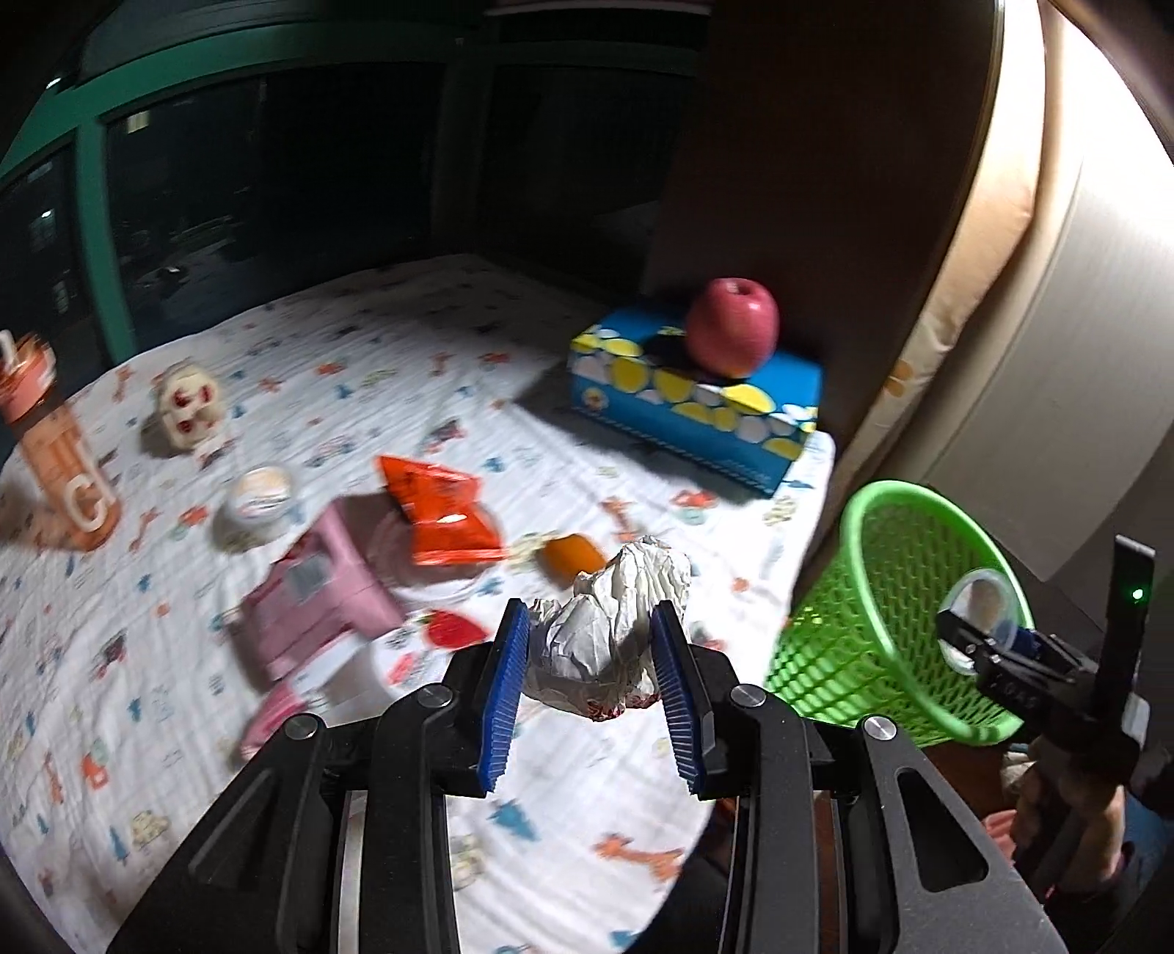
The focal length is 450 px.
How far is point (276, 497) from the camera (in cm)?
28.7
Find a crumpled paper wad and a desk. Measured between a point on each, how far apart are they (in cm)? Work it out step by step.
Crumpled paper wad: at (613, 617), depth ≈ 12.0 cm
Desk: at (367, 412), depth ≈ 40.9 cm
Offset in the image plane ≈ 25.5 cm
Depth offset = 40.9 − 12.0 = 28.9 cm
Straight-line distance = √(offset in the image plane² + depth offset²) = √(25.5² + 28.9²) = 38.5 cm
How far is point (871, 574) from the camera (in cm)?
44.1
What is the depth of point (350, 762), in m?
0.06
